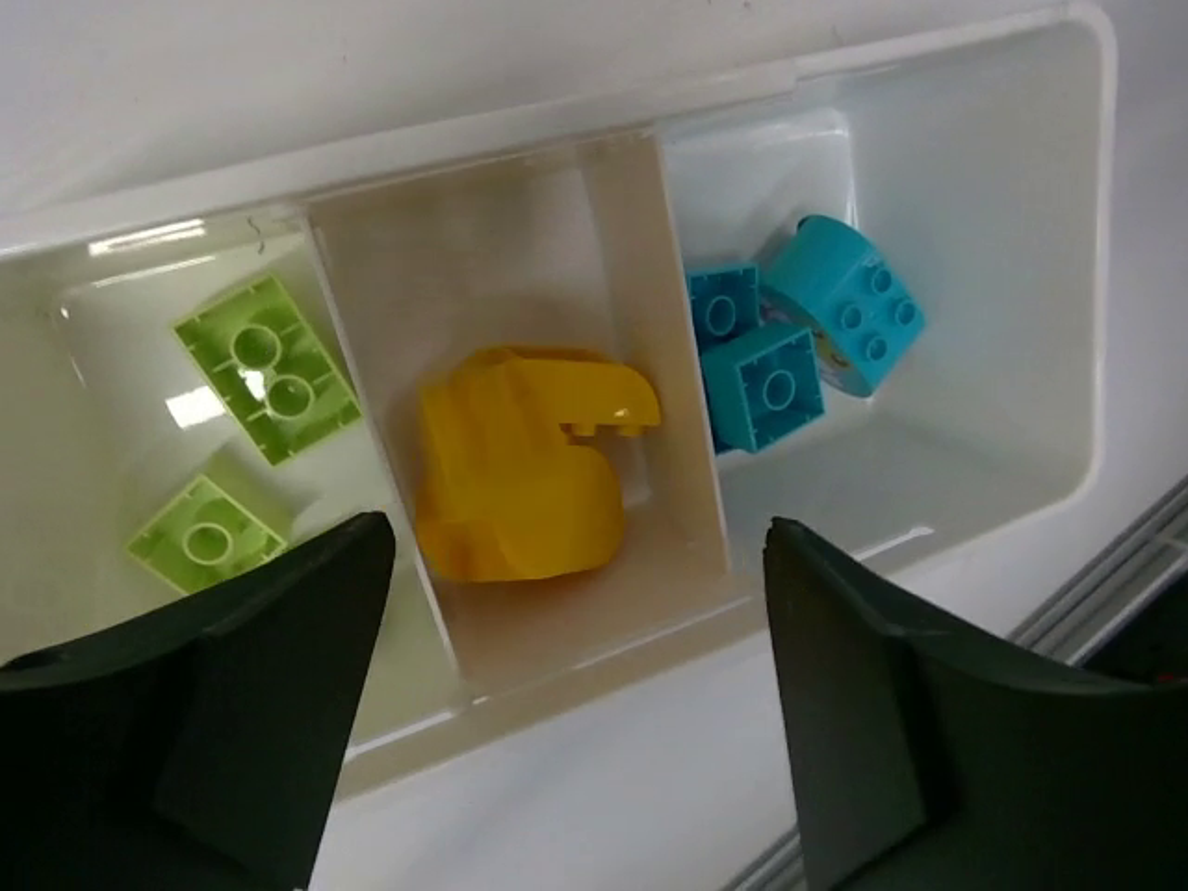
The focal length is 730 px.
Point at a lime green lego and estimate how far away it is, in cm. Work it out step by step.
Position in the image: (262, 357)
Edge pixels: (222, 298), (317, 440)
Size in pixels = sqrt((317 - 222)**2 + (440 - 298)**2) = 171 px
Actual size ~ 4.6 cm
Distance = focal length * actual size / size in pixels = 730 * 4.6 / 171 = 19.6 cm
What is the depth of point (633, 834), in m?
0.33
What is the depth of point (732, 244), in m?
0.26
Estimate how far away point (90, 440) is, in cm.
21.5
